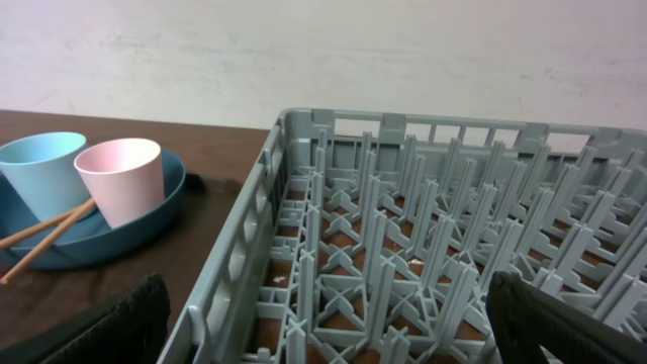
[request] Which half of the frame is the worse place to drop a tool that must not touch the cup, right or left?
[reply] left
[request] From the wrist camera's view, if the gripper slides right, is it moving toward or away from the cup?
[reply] away from
